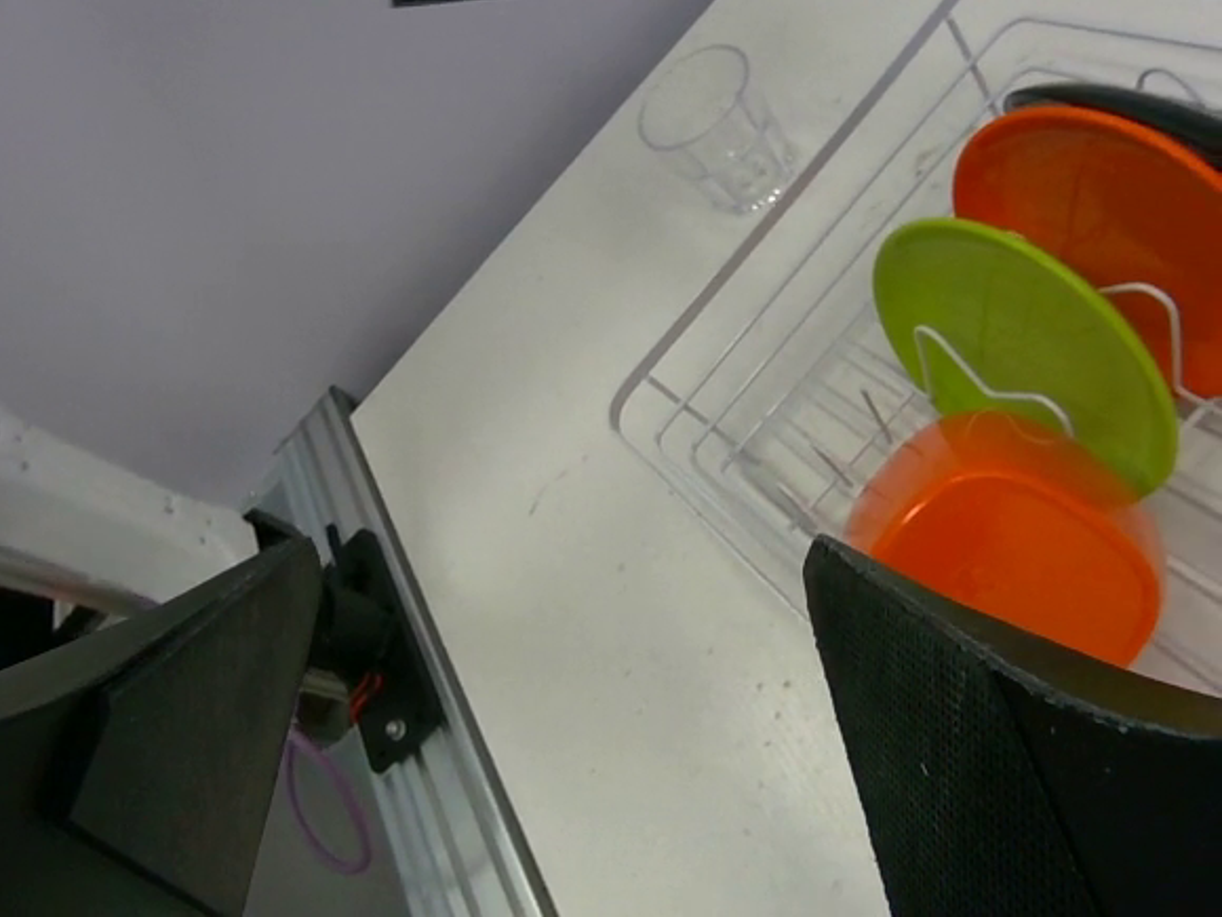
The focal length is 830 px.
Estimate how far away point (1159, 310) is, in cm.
33.3
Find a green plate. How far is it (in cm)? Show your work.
Pixel: (1012, 338)
Opposite edges: (874, 283), (1173, 407)
Size in pixels = sqrt((1173 - 874)^2 + (407 - 283)^2) = 324 px
True size ≈ 14.3 cm
Depth = focal length * true size / size in pixels = 830 * 14.3 / 324 = 36.6 cm
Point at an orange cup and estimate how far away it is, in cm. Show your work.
Pixel: (1012, 538)
Opposite edges: (884, 468), (1162, 584)
Size in pixels = sqrt((1162 - 884)^2 + (584 - 468)^2) = 301 px
True size ≈ 10.3 cm
Depth = focal length * true size / size in pixels = 830 * 10.3 / 301 = 28.4 cm
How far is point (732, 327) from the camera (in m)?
0.561
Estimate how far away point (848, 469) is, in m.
0.465
